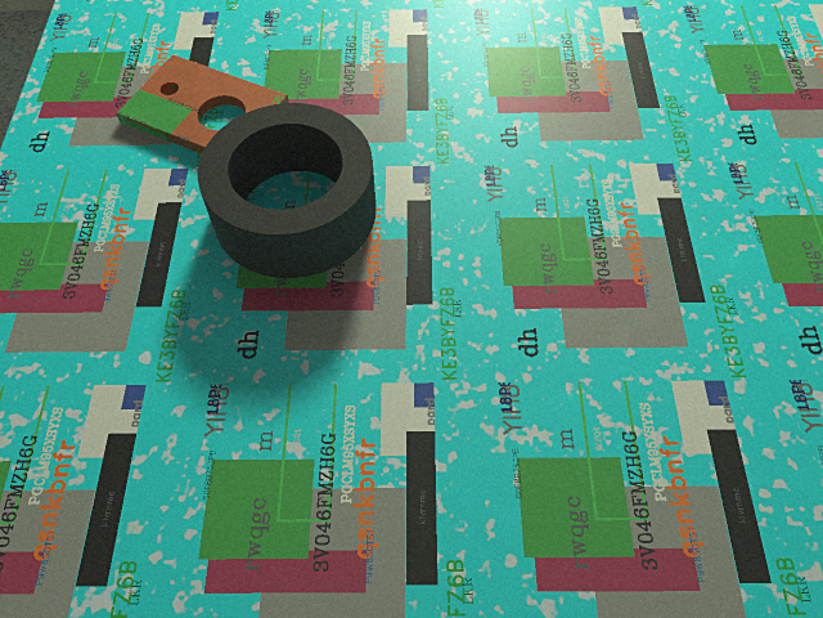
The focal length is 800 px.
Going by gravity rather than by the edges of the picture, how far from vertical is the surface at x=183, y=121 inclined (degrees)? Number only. 90
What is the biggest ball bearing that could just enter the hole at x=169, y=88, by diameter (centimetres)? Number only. 1.5
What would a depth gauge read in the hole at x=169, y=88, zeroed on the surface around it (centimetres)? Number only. 0.5
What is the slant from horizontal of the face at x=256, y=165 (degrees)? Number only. 90
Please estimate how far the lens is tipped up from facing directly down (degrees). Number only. 32
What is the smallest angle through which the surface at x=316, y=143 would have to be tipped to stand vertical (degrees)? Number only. 0
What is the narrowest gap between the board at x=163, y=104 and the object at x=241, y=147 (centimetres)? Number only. 0.4
